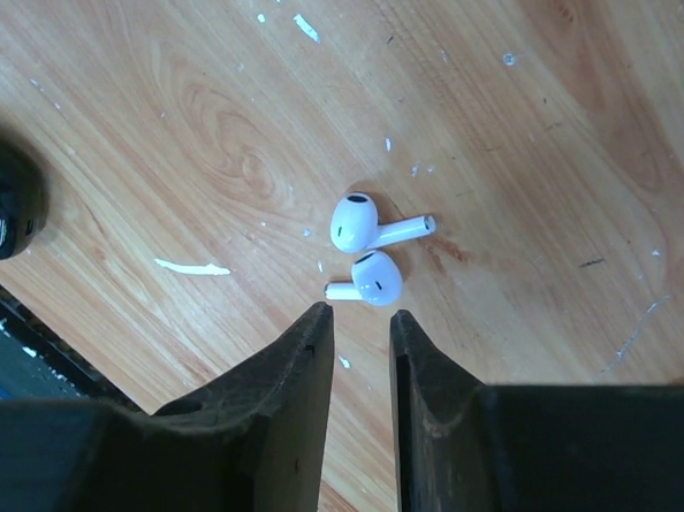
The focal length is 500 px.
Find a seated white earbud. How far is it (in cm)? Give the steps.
Pixel: (375, 287)
Edges: (351, 269), (381, 305)
Size in the image = sqrt((381 - 351)**2 + (305 - 269)**2) = 47 px
Real size ~ 1.6 cm
Depth = focal length * real size / size in the image = 500 * 1.6 / 47 = 17.0 cm
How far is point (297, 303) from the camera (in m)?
0.191
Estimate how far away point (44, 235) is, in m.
0.210
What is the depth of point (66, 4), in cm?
14.8
